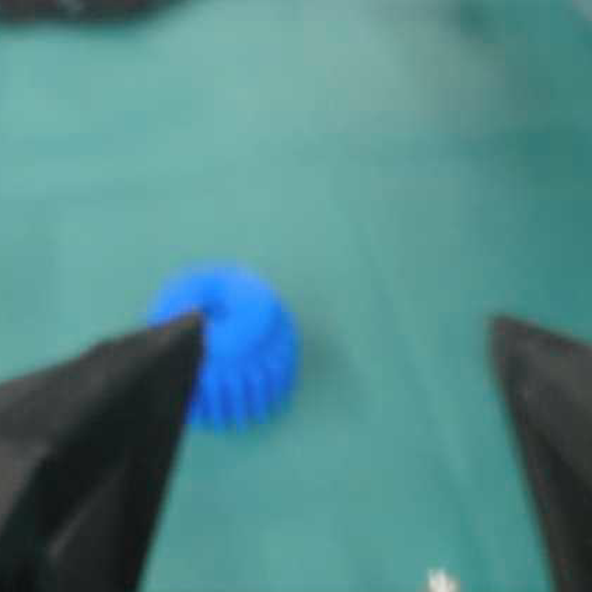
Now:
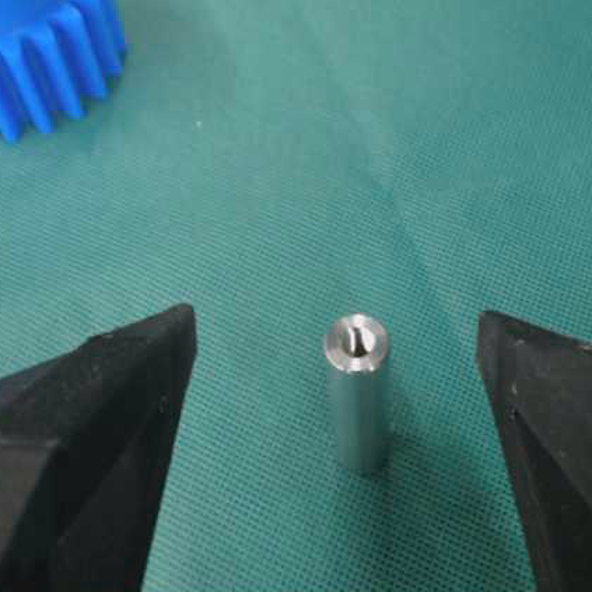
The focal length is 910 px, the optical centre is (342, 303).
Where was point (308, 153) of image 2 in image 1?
[414, 466]
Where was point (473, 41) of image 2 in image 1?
hidden
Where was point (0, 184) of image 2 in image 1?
[213, 461]
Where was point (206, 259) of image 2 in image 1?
[343, 530]
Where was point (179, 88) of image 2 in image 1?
[333, 410]
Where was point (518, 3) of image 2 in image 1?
hidden
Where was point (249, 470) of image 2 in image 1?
out of view
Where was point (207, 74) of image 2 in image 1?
[351, 402]
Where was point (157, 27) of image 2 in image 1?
[320, 364]
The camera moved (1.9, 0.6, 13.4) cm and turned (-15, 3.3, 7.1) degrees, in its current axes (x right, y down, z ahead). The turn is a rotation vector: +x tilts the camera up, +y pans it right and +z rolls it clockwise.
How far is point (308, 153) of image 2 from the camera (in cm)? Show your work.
In image 1: (414, 466)
Lens distortion: small
Without the rotation = (414, 466) rotated by (15, -3.3, -7.1) degrees = (365, 220)
Shift in y = 220 - 153 = 67 px
Pixels from centre = 220 - 303 = -83 px
Depth = (focal length * move down - pixels from centre * move ahead) / shift = (910 * 0.6 - (-83) * 13.4) / 67 = (546 - (-1112.2)) / 67 = 1658.2 / 67 = 24.7 cm
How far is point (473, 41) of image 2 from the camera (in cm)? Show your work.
In image 1: hidden, so can't triangulate
Depth ~ 26.8 cm
